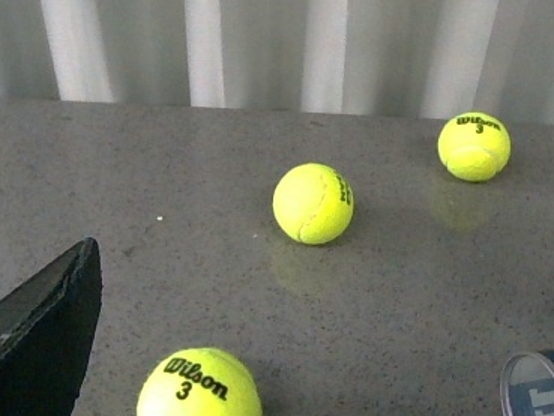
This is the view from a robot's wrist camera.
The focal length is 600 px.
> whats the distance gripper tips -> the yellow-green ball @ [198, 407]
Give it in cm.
24.4
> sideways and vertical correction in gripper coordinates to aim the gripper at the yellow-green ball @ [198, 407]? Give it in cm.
left by 5.4, down by 20.5
